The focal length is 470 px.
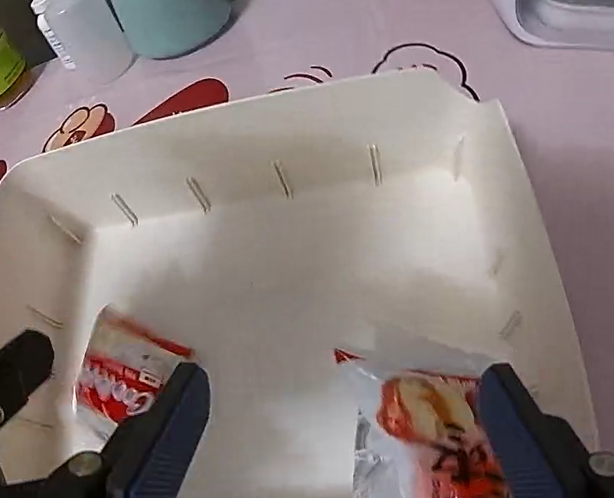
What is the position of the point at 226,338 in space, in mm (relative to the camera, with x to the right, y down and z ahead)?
(-48, 53, 275)

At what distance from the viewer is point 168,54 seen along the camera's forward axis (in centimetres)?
42.5

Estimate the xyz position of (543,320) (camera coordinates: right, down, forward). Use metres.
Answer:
(0.098, 0.030, 0.176)

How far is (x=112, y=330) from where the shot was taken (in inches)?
9.98

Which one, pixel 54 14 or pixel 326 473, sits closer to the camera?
pixel 326 473

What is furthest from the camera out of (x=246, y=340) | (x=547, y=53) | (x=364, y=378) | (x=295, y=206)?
(x=547, y=53)

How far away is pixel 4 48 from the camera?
436 mm

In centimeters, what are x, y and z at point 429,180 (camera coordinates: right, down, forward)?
(7.8, -4.4, 29.0)

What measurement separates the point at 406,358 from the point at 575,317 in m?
0.101

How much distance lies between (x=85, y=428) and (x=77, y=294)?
0.324ft

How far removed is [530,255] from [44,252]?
30.8cm

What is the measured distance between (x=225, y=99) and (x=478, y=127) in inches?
8.81

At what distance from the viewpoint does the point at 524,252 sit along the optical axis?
19.3 centimetres

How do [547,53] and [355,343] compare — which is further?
[547,53]

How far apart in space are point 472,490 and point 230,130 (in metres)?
0.220

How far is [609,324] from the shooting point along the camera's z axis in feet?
0.740

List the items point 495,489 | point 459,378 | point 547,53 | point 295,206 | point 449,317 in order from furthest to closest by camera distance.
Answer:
point 547,53 → point 295,206 → point 449,317 → point 459,378 → point 495,489

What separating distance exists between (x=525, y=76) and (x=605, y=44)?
92 mm

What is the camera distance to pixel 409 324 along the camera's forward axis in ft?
0.831

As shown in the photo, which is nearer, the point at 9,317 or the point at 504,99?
the point at 9,317

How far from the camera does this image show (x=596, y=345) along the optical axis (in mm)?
222

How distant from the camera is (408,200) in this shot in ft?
0.951

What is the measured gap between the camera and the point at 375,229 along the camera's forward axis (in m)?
0.286
